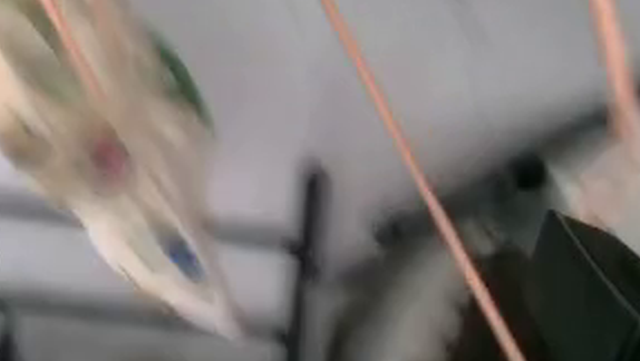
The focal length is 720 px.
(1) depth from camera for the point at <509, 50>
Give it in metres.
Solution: Approximately 1.31 m
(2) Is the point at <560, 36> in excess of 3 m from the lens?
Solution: Nope
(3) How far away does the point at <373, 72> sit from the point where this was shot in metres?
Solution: Approximately 1.25 m
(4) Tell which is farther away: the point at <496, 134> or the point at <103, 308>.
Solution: The point at <496, 134>
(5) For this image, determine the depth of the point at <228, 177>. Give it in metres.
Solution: Approximately 1.16 m
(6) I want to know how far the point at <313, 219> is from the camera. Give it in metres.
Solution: Approximately 1.16 m
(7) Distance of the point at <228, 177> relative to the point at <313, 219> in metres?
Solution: Approximately 0.15 m
